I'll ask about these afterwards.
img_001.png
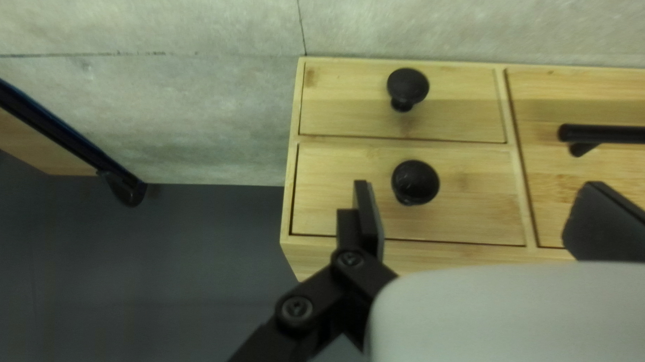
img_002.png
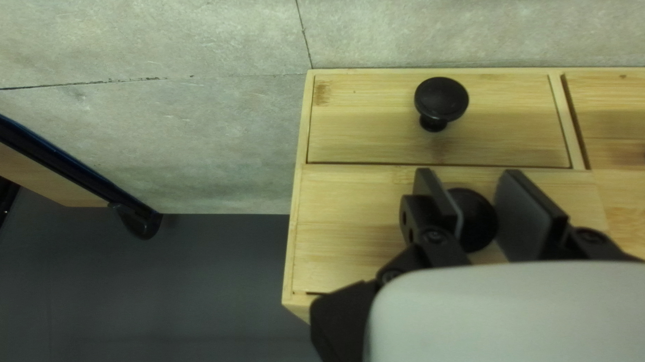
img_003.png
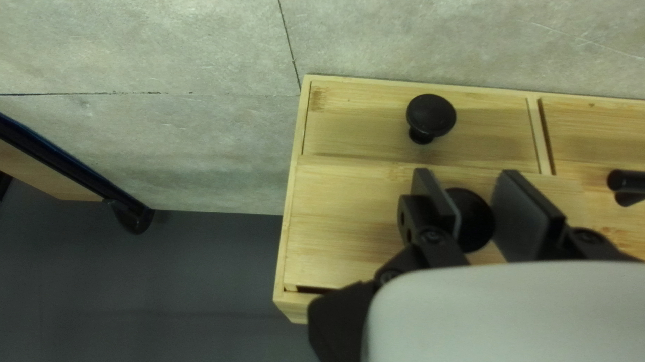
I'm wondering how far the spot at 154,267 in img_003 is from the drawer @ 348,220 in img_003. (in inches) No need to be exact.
About 21 inches.
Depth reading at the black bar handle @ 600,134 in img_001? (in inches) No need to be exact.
About 9 inches.
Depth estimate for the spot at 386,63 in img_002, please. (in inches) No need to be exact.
About 10 inches.
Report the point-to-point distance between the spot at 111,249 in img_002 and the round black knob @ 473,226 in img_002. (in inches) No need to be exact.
About 25 inches.
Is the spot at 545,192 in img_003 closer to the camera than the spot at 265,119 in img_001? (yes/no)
Yes.
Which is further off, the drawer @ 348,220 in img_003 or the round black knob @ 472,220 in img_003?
The drawer.
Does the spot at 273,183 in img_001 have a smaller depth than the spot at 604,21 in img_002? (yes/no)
No.
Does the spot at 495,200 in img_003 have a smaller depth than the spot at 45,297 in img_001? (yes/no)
Yes.
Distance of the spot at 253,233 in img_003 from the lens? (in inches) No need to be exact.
About 24 inches.
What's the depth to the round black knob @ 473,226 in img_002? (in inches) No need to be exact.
About 6 inches.
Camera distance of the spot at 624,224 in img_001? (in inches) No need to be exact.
About 5 inches.
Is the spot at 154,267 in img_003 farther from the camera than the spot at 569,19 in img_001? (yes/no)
Yes.
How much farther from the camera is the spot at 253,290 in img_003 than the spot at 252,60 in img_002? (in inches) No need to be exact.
13 inches.
